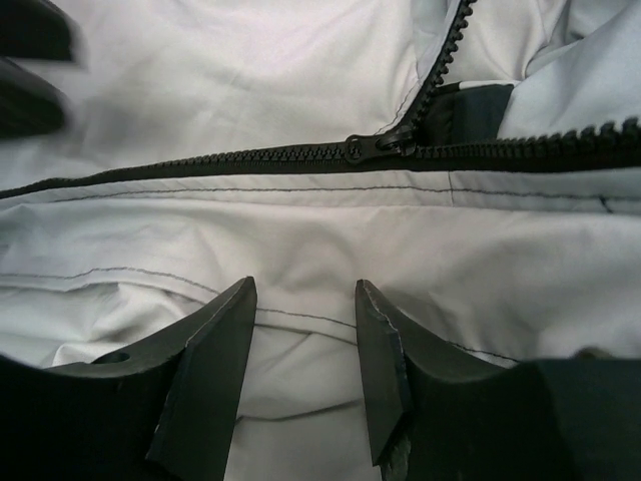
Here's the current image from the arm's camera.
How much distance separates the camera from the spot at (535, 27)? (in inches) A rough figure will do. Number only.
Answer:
6
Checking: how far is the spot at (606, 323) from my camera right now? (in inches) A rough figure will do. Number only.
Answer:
4
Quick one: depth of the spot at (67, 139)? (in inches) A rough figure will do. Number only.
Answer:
7
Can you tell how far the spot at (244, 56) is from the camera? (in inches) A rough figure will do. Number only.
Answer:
6
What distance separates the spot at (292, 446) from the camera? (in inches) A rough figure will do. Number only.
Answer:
6
